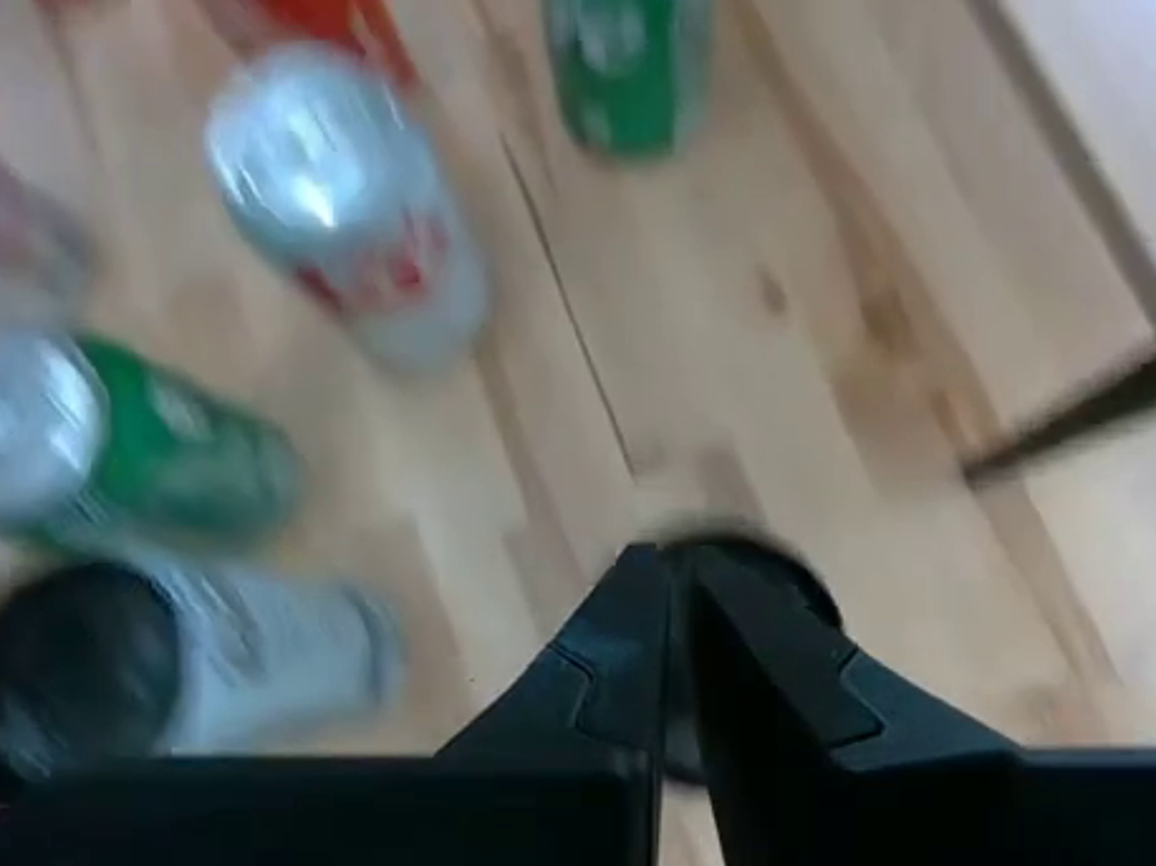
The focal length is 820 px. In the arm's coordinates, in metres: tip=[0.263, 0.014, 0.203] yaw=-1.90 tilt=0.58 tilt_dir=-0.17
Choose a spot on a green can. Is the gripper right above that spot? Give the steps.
Green can: pixel (74, 445)
Going straight down, the gripper lands at: (694, 612)
Offset right in the image ≈ -0.165 m
Offset up in the image ≈ 0.041 m
Image right, in the arm's axes = (cos(yaw), sin(yaw)) = (cos(-1.90), sin(-1.90)) = (-0.323, -0.946)
Image up, in the arm's axes = (-sin(yaw), cos(yaw)) = (0.946, -0.323)
Move = offset right × image right + offset up × image up = -0.165 × (-0.323, -0.946) + 0.041 × (0.946, -0.323) = (0.092, 0.143) m
New position = tip + move = (0.263, 0.014) + (0.092, 0.143) = (0.355, 0.157) m
Distance to move = √(0.092² + 0.143²) = 0.170 m
Lined up (within 0.02 m)? 0.170 ≥ 0.02, so no
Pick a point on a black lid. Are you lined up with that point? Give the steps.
Black lid: pixel (64, 695)
Going straight down, the gripper lands at: (694, 612)
Offset right in the image ≈ -0.131 m
Offset up in the image ≈ -0.021 m
Image right, in the arm's axes = (cos(yaw), sin(yaw)) = (cos(-1.90), sin(-1.90)) = (-0.323, -0.946)
Image up, in the arm's axes = (-sin(yaw), cos(yaw)) = (0.946, -0.323)
Move = offset right × image right + offset up × image up = -0.131 × (-0.323, -0.946) + (-0.021) × (0.946, -0.323) = (0.022, 0.131) m
New position = tip + move = (0.263, 0.014) + (0.022, 0.131) = (0.285, 0.145) m
Distance to move = √(0.022² + 0.131²) = 0.133 m
Lined up (within 0.02 m)? 0.133 ≥ 0.02, so no
